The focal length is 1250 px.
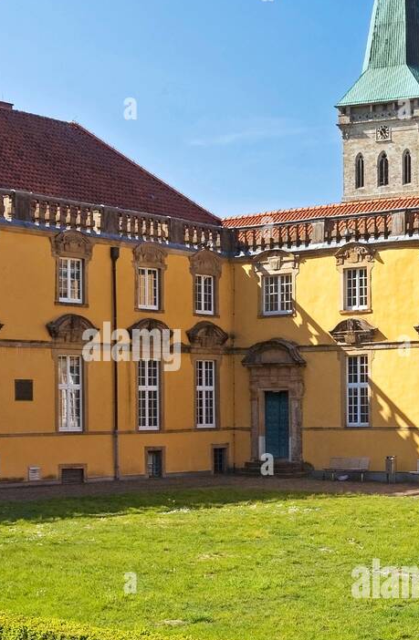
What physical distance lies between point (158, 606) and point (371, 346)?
77.6 feet

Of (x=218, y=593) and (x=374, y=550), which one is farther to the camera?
(x=374, y=550)

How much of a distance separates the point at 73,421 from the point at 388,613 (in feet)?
71.3

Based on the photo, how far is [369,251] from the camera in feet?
120

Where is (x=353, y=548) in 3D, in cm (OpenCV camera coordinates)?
(220, 349, 1910)

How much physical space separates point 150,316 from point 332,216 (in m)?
6.39

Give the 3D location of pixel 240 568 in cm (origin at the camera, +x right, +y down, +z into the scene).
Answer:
(42, 336, 1679)

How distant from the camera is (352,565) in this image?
676 inches

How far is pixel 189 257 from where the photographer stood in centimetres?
3811

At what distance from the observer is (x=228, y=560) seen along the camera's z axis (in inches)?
692

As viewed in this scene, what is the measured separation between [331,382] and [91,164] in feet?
33.5

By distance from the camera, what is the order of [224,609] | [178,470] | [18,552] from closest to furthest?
1. [224,609]
2. [18,552]
3. [178,470]

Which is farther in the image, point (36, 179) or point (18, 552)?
point (36, 179)

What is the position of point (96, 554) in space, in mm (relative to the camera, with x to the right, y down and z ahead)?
(-1629, 3391, 17835)

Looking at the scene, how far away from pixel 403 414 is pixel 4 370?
37.9 ft

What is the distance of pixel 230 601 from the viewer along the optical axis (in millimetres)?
14191

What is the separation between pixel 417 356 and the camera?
35681 mm

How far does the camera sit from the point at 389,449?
36.2m

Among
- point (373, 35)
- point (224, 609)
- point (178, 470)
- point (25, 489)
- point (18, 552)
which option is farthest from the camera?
point (373, 35)

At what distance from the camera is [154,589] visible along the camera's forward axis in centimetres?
1481

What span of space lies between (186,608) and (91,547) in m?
5.33

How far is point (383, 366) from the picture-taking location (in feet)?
119

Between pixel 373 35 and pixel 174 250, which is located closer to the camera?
pixel 174 250
